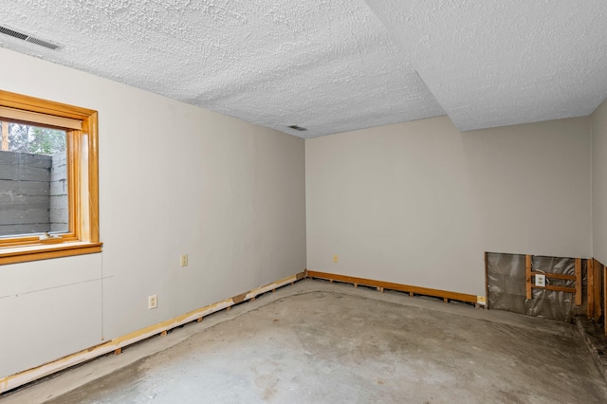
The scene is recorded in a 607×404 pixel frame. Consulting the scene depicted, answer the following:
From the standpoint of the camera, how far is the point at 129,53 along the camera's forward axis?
209 centimetres

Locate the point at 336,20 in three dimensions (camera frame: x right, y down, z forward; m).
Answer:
(0.19, -1.06, 1.70)

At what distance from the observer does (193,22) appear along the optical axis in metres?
1.72

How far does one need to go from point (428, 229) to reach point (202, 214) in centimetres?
285

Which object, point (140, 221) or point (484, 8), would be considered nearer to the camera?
point (484, 8)

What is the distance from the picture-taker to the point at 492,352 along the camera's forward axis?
2445mm

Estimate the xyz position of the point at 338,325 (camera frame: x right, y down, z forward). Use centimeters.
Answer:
(36, 128, 301)

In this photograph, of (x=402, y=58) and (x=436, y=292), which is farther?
(x=436, y=292)

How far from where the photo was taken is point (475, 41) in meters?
1.59

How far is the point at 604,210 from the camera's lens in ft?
8.53

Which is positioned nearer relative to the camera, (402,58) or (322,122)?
(402,58)

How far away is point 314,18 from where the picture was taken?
5.51ft

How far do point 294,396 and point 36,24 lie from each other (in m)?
2.78

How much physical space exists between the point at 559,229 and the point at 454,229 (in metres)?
1.01

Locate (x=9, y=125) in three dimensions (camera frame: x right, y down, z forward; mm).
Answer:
(-2164, -563, 2150)

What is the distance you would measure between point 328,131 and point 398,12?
10.1 feet

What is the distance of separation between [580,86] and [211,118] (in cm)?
339

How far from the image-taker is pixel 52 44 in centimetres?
195

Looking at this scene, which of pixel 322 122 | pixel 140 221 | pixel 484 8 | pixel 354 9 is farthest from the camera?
pixel 322 122

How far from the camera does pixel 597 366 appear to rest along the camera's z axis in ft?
7.18

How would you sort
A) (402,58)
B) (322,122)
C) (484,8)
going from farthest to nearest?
(322,122) > (402,58) > (484,8)

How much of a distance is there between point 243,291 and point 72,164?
226 centimetres

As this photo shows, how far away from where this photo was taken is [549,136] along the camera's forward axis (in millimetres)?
3180
